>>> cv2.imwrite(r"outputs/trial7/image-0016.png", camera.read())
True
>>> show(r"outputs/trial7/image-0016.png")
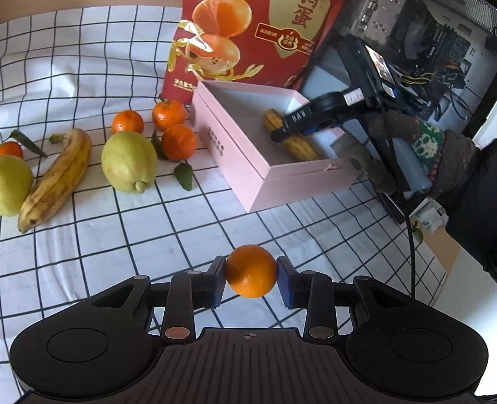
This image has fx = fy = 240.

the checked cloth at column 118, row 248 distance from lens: 19.4 cm
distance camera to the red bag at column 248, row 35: 31.2 cm
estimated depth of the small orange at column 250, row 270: 13.2 cm
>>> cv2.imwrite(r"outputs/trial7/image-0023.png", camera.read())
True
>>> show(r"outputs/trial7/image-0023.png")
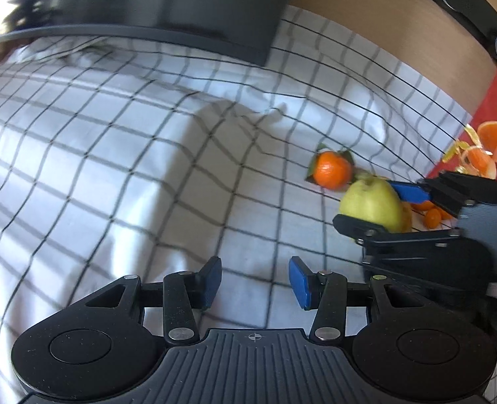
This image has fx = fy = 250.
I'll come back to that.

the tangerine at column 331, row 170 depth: 25.4 cm
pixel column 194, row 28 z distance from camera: 22.1 cm
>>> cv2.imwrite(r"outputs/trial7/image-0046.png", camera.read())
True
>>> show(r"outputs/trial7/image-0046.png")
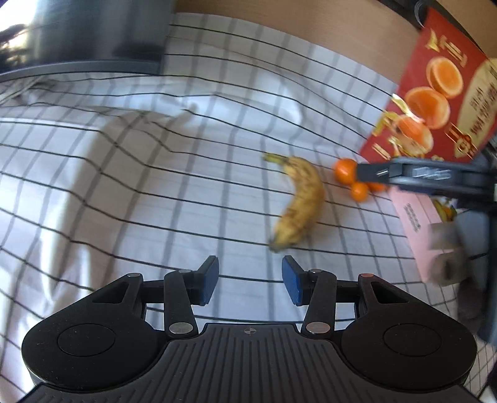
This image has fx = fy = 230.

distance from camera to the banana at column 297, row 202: 23.5 cm
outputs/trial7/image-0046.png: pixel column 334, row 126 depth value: 37.6 cm
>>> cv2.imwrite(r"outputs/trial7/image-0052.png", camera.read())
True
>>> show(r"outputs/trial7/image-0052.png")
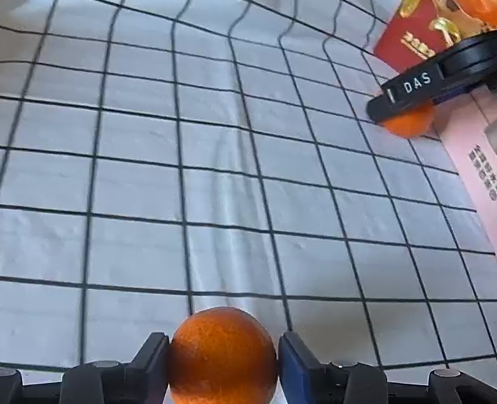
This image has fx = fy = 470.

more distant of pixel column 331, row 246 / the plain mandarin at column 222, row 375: Pixel column 331, row 246
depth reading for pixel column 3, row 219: 19.8 cm
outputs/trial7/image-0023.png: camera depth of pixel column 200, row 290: 9.4 cm
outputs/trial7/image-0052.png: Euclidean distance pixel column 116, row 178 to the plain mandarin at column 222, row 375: 14.2 cm
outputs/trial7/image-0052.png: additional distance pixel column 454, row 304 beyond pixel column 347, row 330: 3.9 cm
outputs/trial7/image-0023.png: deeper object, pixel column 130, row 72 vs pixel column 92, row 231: Pixel column 130, row 72
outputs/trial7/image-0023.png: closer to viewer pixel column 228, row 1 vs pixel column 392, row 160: Pixel column 228, row 1
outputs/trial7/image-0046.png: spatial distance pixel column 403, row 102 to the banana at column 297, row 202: 29.5 cm
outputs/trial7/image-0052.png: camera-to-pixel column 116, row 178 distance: 23.7 cm
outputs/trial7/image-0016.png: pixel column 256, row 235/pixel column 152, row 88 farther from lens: Pixel column 152, row 88
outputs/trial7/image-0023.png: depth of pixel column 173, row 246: 17.3 cm
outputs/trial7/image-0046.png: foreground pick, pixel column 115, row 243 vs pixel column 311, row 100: Pixel column 115, row 243
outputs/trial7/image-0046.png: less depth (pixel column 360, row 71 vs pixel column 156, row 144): Pixel column 156, row 144
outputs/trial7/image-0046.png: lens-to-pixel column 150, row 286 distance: 8.6 cm
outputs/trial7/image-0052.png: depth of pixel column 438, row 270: 27.9 cm
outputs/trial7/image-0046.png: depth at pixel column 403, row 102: 31.4 cm
